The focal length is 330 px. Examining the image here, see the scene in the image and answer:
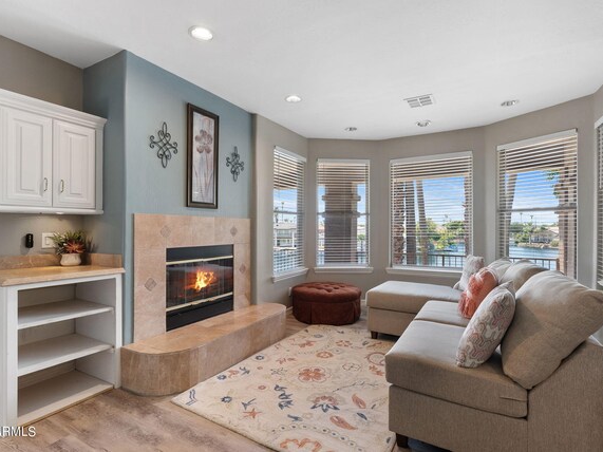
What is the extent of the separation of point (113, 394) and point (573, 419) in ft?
9.35

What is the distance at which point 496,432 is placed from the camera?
1.65 meters

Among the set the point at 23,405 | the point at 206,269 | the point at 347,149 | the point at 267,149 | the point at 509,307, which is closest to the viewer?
the point at 509,307

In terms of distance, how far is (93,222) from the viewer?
2.84 m

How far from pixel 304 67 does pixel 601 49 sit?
2.32 metres

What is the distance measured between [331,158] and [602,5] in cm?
349

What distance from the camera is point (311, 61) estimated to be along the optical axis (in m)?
2.82

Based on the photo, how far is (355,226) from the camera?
532 centimetres

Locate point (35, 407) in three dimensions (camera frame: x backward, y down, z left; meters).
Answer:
(-2.23, 1.23, 1.81)

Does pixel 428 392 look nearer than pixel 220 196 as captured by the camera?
Yes

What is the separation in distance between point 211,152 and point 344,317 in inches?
101

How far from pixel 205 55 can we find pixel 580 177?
3945mm

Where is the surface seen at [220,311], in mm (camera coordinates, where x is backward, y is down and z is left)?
(-3589, 923, 885)

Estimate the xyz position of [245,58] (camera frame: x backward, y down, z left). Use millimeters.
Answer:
(-2774, -1403, 471)

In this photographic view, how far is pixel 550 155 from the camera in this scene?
3874 millimetres

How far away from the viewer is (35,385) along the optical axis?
252cm

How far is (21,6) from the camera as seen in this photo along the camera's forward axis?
2.13m

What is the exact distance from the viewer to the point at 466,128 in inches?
184

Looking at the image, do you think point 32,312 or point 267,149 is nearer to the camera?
point 32,312

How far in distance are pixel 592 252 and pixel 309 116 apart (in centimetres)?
341

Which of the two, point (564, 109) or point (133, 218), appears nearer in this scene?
point (133, 218)

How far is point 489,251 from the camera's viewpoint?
4.48 m

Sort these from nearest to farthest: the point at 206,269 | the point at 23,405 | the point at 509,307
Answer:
the point at 509,307
the point at 23,405
the point at 206,269
